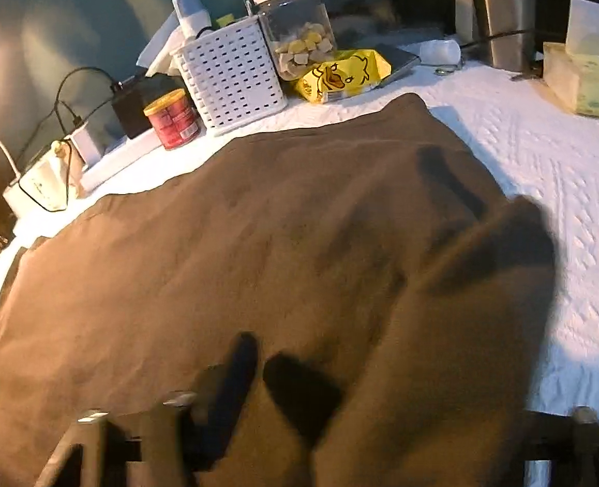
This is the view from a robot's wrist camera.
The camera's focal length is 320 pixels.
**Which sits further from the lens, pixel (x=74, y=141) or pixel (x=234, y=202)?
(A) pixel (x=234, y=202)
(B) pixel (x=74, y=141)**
B

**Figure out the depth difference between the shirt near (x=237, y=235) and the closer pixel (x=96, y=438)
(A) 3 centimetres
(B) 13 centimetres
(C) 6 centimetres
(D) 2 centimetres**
B

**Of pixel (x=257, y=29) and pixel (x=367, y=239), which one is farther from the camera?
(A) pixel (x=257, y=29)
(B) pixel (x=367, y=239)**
A

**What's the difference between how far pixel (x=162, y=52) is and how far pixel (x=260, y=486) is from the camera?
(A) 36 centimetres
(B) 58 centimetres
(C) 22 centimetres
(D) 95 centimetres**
C

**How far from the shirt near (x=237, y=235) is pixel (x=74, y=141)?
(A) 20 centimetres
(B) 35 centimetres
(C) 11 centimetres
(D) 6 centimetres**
B

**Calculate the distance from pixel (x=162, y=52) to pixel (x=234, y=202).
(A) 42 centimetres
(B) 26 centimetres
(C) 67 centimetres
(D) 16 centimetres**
B

